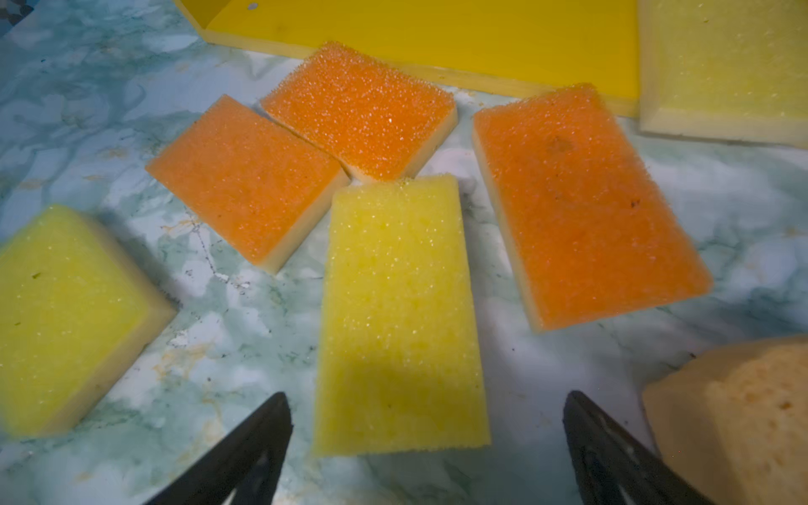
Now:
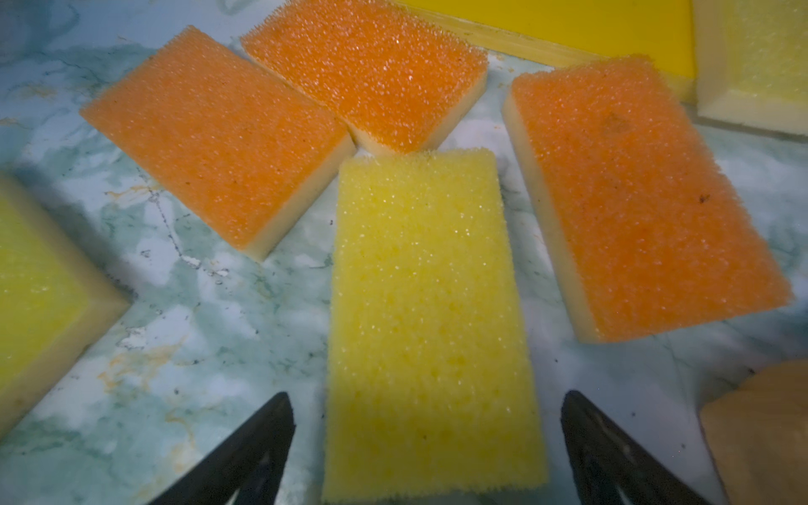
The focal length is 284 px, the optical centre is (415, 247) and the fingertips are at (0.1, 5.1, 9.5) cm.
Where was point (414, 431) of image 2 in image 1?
[382, 401]
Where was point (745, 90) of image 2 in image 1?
[673, 107]
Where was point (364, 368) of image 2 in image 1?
[345, 352]
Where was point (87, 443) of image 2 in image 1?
[144, 419]
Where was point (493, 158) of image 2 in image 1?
[455, 181]
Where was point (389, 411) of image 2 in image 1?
[363, 386]
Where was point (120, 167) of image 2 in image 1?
[172, 207]
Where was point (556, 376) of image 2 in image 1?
[512, 362]
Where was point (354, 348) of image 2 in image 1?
[338, 337]
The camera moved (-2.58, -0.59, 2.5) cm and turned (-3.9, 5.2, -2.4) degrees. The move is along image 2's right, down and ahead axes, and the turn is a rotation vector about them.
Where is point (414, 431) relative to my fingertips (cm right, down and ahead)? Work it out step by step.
In image 1: (382, 401)
Lens distortion: small
With the camera's turn undone = (382, 401) rotated by (3.9, -5.2, 2.4) degrees = (351, 377)
Parallax in x = 351 − 414 = -63 px
Pixels from centre = 351 − 415 = -64 px
Depth = (focal length × move right − pixels from centre × move ahead) ÷ parallax = (284 × (-2.58) − (-64) × 2.5) ÷ (-63) = (-732.72 − (-160)) ÷ (-63) = -572.72 ÷ (-63) = 9.1 cm
Right of the camera ≈ 0.0 cm
Down from the camera ≈ 5.5 cm
Offset = (right, down, depth) − fingertips = (0.0, 5.5, 9.1) − (0.1, 5.1, 9.5) = (-0.1, 0.4, -0.4) cm
If I closed now, would that point be between the fingertips? yes
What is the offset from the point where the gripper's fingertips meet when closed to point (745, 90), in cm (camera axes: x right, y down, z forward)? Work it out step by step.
In image 1: (673, 107)
Lens distortion: small
With the camera's turn undone = (673, 107) rotated by (3.9, -5.2, 2.4) degrees = (643, 104)
Parallax in x = 643 − 745 = -102 px
Pixels from centre = 643 − 415 = 228 px
Depth = (focal length × move right − pixels from centre × move ahead) ÷ parallax = (284 × (-2.58) − 228 × 2.5) ÷ (-102) = (-732.72 − 570) ÷ (-102) = -1302.72 ÷ (-102) = 12.8 cm
Right of the camera ≈ 14.9 cm
Down from the camera ≈ -6.7 cm
Offset = (right, down, depth) − fingertips = (14.9, -6.7, 12.8) − (0.1, 5.1, 9.5) = (14.8, -11.8, 3.3) cm
If I closed now, would that point be between the fingertips? no
